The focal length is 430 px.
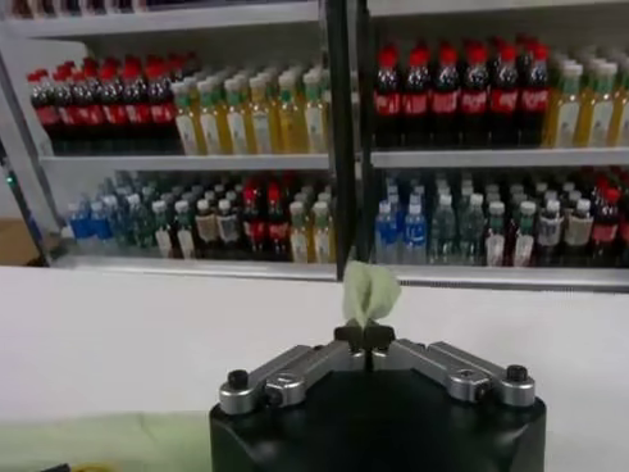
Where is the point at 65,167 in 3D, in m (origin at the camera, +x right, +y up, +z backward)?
(-0.727, 0.201, -1.318)

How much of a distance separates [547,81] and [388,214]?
1.669 ft

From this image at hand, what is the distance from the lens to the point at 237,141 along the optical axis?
1.186 m

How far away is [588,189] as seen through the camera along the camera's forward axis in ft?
3.582

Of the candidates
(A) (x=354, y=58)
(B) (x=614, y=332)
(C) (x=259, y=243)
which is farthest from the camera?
(C) (x=259, y=243)

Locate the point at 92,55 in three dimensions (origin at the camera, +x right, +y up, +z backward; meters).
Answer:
(-0.752, 0.615, -1.526)

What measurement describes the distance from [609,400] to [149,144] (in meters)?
1.245

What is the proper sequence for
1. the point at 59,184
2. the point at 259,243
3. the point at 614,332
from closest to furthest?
the point at 614,332
the point at 259,243
the point at 59,184

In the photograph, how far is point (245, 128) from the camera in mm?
1167

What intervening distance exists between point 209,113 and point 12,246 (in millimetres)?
1383

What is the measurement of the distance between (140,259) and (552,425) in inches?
51.96

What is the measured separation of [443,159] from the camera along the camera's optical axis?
1.036 m

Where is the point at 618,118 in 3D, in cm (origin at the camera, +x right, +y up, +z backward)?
(71.5, 27.7, -93.5)

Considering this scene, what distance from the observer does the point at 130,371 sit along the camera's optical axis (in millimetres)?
362

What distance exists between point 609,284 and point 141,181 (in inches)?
57.28

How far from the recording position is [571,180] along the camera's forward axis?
45.65 inches

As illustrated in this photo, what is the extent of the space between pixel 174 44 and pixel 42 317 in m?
1.213

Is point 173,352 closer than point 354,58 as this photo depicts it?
Yes

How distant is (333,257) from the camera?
1.234 meters

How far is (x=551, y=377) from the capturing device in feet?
0.998

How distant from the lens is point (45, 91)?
125.8cm

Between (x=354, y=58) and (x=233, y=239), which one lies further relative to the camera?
(x=233, y=239)

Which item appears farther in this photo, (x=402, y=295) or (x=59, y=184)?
(x=59, y=184)
